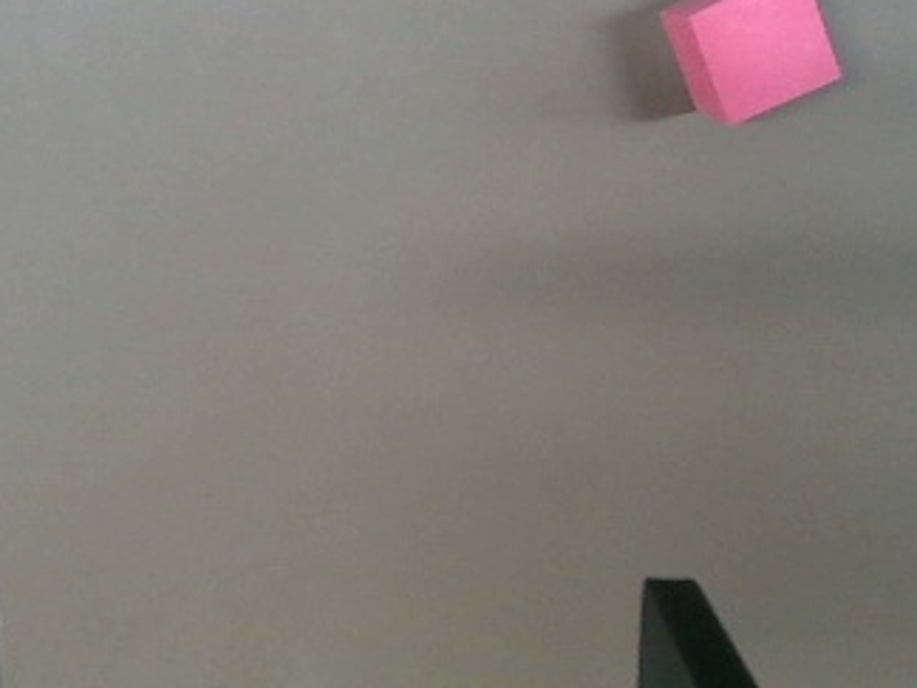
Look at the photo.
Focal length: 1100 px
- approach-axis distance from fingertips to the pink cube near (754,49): 0.381 m
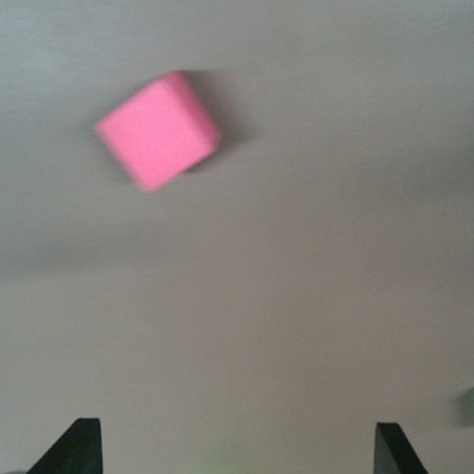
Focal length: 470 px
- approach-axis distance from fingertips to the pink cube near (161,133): 0.178 m
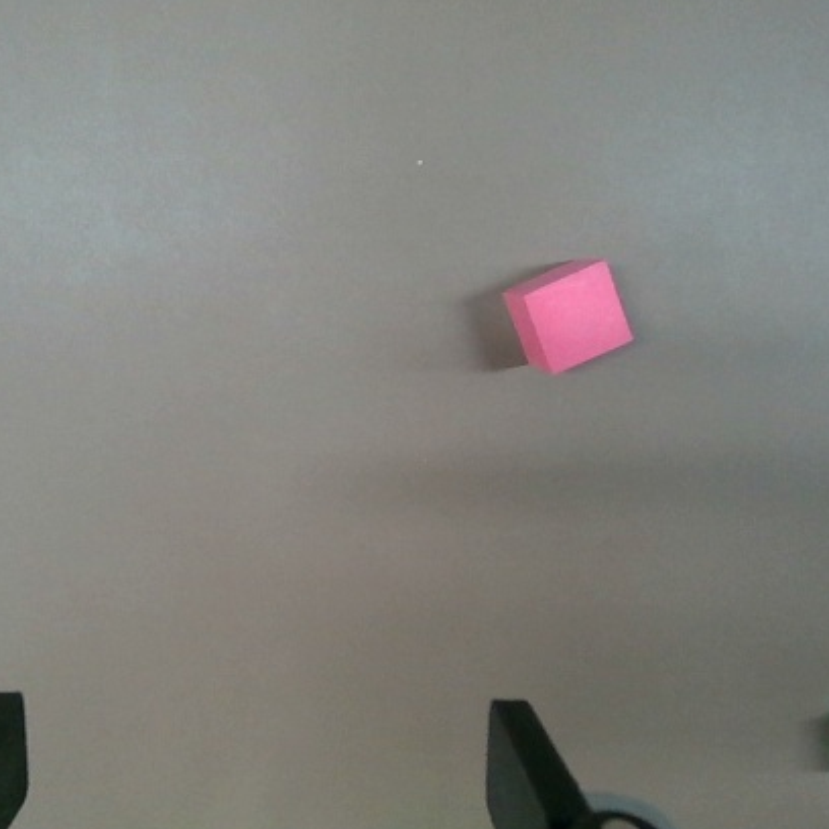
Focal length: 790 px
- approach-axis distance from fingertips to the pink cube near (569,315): 0.381 m
